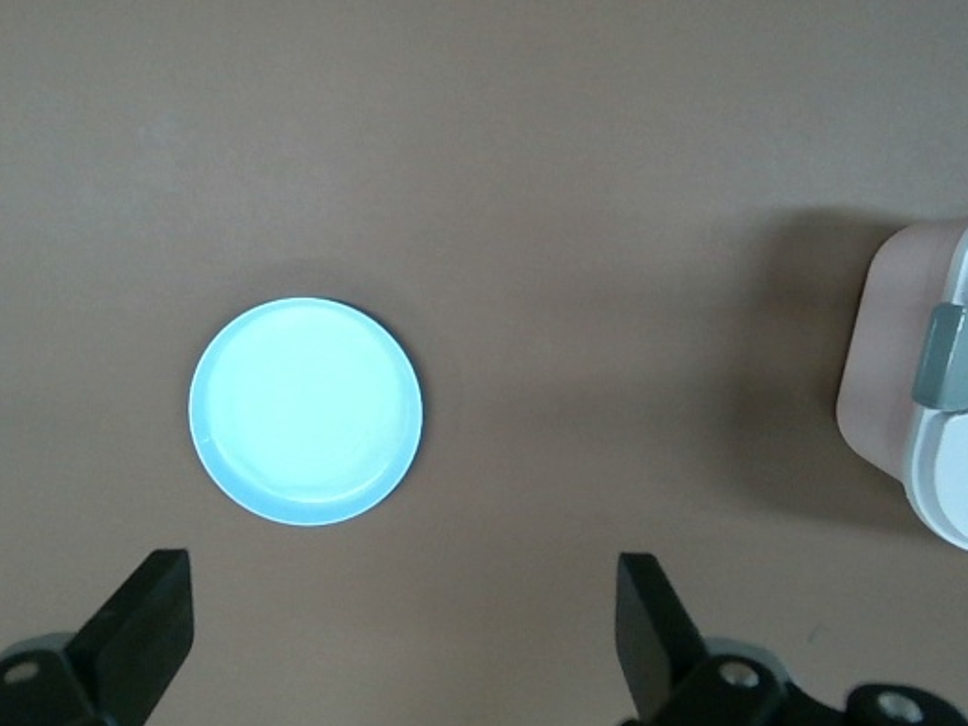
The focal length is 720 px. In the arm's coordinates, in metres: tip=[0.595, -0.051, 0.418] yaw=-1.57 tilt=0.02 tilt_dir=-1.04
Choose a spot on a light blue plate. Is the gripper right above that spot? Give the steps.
Light blue plate: pixel (304, 388)
Going straight down, the gripper lands at: (428, 356)
Gap right in the picture ≈ -0.102 m
Gap up in the picture ≈ -0.024 m
Picture right, in the arm's axes = (cos(yaw), sin(yaw)) = (cos(-1.57), sin(-1.57)) = (0.001, -1.000)
Picture up, in the arm's axes = (-sin(yaw), cos(yaw)) = (1.000, 0.001)
Move = gap right × picture right + gap up × picture up = -0.102 × (0.001, -1.000) + (-0.024) × (1.000, 0.001) = (-0.024, 0.102) m
New position = tip + move = (0.595, -0.051) + (-0.024, 0.102) = (0.571, 0.051) m
Length of the move = √((-0.024)² + 0.102²) = 0.105 m
Lined up (within 0.02 m)? 0.105 ≥ 0.02, so no
